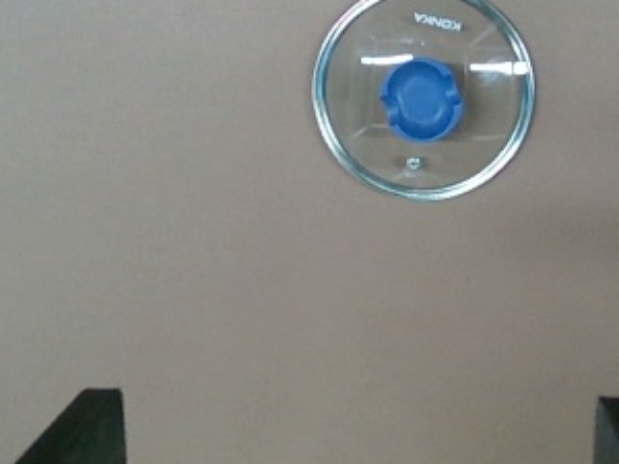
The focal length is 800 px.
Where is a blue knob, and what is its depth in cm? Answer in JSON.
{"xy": [419, 95], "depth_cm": 57.7}
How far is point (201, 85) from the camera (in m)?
0.641
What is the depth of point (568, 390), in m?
0.677
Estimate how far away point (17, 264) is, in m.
0.676
